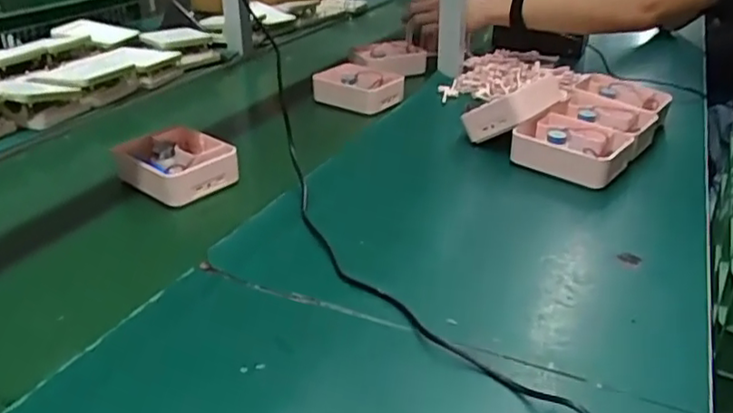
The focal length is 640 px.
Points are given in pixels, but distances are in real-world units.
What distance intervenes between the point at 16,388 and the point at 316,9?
126.5cm

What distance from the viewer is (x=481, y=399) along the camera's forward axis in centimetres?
44.9

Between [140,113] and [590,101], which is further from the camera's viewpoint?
[140,113]

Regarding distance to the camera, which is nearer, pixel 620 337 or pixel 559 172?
pixel 620 337

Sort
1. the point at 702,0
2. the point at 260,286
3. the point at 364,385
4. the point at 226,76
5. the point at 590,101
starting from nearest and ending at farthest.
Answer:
the point at 364,385, the point at 260,286, the point at 590,101, the point at 702,0, the point at 226,76

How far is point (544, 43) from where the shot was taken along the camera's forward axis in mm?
1177

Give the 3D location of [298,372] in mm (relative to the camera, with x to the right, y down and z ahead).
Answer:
(-50, 122, 478)

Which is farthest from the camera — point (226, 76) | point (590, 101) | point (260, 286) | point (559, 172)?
point (226, 76)

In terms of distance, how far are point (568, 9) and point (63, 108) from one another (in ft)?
2.662

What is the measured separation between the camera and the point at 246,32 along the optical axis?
4.114 ft

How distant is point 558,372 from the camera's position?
475 millimetres

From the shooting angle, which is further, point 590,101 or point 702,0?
point 702,0

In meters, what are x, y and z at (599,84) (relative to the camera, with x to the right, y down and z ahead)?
(0.340, -0.177, 0.912)

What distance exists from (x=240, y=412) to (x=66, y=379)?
13.5 centimetres

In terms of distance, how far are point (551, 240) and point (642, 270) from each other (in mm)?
108

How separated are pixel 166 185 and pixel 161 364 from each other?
0.277m

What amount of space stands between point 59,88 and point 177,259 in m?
0.429

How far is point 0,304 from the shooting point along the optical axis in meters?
0.607

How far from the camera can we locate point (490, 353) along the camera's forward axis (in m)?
0.491

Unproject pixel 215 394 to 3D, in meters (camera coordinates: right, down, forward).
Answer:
(-0.106, 0.132, 0.462)

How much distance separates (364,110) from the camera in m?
1.021

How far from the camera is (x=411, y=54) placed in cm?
116.3

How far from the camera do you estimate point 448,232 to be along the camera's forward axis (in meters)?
0.747
